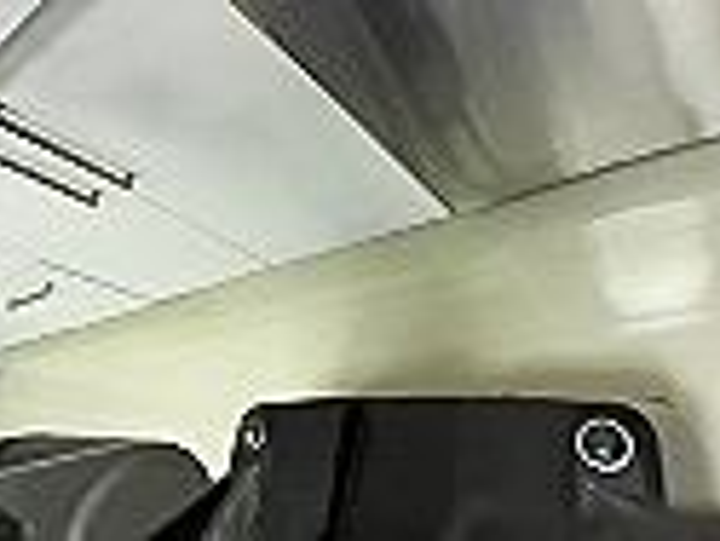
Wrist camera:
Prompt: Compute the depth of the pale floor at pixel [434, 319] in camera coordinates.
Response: 1078 mm.

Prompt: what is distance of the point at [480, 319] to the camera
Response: 1020 mm.

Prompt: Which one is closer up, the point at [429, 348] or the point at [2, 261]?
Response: The point at [429, 348].

